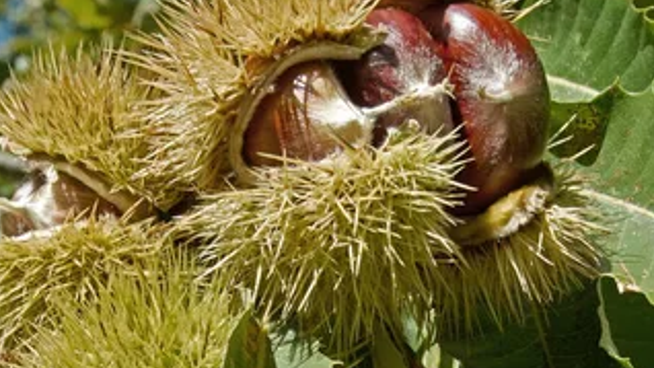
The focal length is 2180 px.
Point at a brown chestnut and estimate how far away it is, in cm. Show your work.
Location: (492, 97)
Opposite edges: (474, 5), (511, 190)
Size in the image = sqrt((511 - 474)^2 + (190 - 5)^2) = 189 px
True size ≈ 2.9 cm
Depth = focal length * true size / size in the image = 2180 * 2.9 / 189 = 33.4 cm
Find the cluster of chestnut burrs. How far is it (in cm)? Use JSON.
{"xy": [256, 202], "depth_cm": 33.7}
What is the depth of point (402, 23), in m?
0.34
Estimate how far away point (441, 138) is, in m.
0.33
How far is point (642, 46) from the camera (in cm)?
38.9
